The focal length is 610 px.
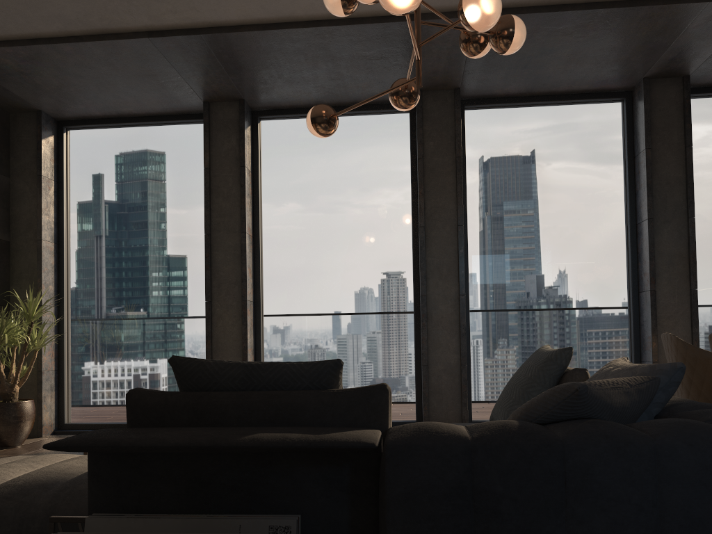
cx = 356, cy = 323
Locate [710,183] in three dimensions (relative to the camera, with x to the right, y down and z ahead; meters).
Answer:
(3.13, -1.23, 5.41)

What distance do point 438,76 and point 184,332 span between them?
3215 mm

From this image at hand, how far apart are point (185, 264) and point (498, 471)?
4.87m

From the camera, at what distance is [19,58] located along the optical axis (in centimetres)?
465

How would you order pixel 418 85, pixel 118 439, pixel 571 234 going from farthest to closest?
pixel 571 234, pixel 418 85, pixel 118 439

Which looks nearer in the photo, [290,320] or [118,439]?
[118,439]

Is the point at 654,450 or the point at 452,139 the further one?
the point at 452,139

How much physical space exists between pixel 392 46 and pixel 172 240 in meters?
2.69

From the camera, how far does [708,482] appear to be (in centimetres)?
139

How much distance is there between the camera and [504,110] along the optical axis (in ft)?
18.3

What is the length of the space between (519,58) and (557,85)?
27.9 inches

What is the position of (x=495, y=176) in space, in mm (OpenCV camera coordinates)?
(1266, -1335, 5575)

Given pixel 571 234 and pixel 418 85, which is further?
pixel 571 234

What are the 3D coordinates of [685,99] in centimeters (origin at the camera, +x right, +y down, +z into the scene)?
(277, -188, 516)

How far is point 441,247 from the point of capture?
5.33 m

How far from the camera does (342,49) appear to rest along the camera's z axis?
15.1ft

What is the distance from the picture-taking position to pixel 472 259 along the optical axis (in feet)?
18.3

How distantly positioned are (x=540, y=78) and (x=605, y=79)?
1.89 feet

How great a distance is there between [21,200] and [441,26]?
174 inches

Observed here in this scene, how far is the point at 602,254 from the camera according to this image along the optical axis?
5.47m

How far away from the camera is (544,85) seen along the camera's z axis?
5328 millimetres

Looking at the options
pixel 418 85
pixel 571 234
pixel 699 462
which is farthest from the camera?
pixel 571 234

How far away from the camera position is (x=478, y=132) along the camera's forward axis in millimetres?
5604
